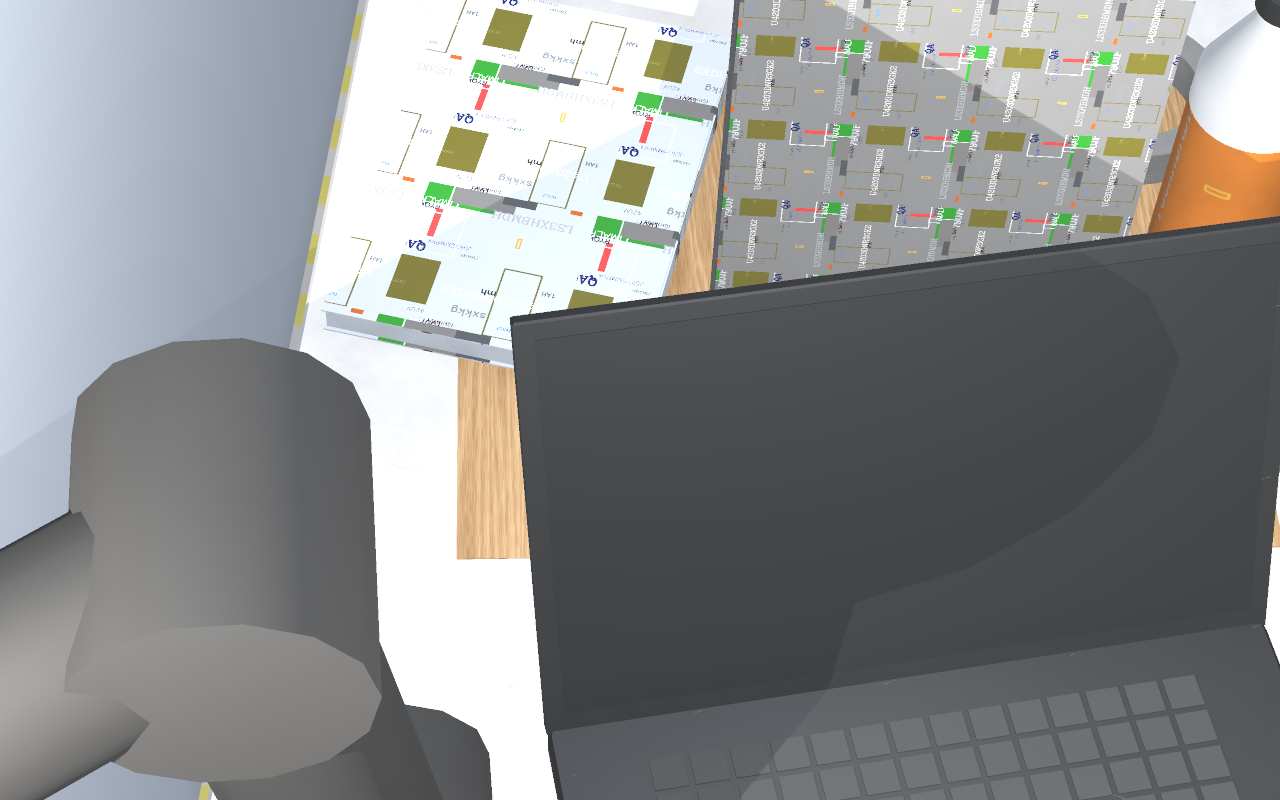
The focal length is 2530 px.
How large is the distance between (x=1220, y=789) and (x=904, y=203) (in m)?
0.307

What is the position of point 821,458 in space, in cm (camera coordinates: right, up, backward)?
(8.1, -2.6, -112.3)

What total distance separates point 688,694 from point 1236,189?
38.0 cm

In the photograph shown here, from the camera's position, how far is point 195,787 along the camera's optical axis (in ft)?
6.954

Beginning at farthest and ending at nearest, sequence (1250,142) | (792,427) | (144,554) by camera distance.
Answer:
(1250,142), (792,427), (144,554)

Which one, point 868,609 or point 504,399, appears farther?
point 504,399

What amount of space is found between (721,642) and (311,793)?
370mm

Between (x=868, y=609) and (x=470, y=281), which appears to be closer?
(x=868, y=609)

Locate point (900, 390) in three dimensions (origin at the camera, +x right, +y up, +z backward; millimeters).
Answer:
(115, 4, -1113)

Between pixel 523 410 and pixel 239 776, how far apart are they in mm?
336

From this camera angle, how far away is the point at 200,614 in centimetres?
70.5

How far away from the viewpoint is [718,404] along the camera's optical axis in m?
1.100

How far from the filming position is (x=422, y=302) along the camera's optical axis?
130.9cm

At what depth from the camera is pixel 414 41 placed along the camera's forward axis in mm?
1442

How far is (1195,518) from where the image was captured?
1.178m

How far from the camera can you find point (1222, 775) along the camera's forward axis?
1.166 metres

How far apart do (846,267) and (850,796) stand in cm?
25.4

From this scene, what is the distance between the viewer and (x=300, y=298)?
2.457 meters

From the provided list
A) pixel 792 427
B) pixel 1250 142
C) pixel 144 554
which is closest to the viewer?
pixel 144 554

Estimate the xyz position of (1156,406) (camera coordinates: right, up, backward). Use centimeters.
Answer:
(23.3, -0.3, -114.3)

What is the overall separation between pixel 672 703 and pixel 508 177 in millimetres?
332

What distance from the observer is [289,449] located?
2.451 ft
